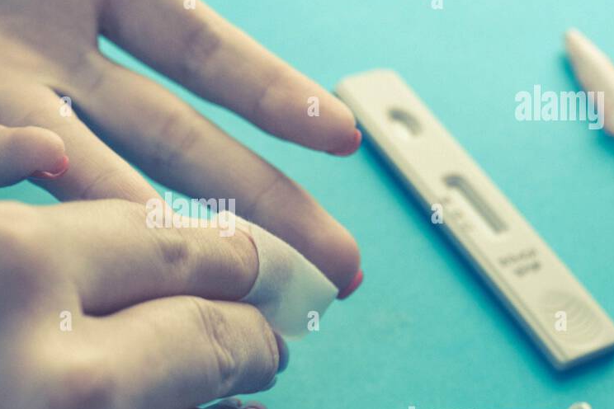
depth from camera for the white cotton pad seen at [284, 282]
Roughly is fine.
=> 0.26 m.
